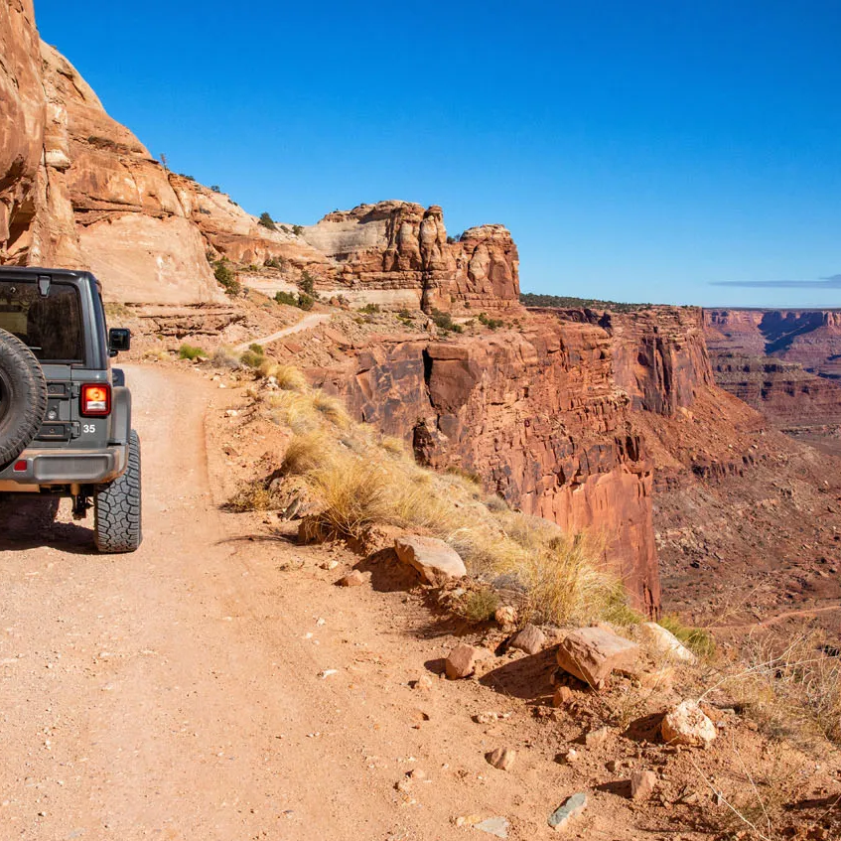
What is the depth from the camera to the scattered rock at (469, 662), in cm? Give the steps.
Edge pixels: (445, 659), (493, 659)
True size across the line of sight ≈ 25.3 cm
Apparent size = 493 - 445 = 48 px
Focal length ≈ 760 px
Distance = focal length * true size / apparent size = 760 * 25.3 / 48 = 400.6 cm
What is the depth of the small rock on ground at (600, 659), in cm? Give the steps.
Edge pixels: (567, 634), (624, 668)
True size across the line of sight ≈ 31.4 cm
Apparent size = sqrt((624 - 567)^2 + (668 - 634)^2) = 66 px
Distance = focal length * true size / apparent size = 760 * 31.4 / 66 = 361.6 cm
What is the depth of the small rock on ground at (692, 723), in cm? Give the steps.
Edge pixels: (660, 728), (716, 728)
True size across the line of sight ≈ 22.6 cm
Apparent size = 716 - 660 = 56 px
Distance = focal length * true size / apparent size = 760 * 22.6 / 56 = 306.7 cm
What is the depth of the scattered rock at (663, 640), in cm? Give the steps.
Edge pixels: (640, 624), (695, 663)
True size across the line of sight ≈ 39.3 cm
Apparent size = sqrt((695 - 640)^2 + (663 - 624)^2) = 67 px
Distance = focal length * true size / apparent size = 760 * 39.3 / 67 = 445.8 cm
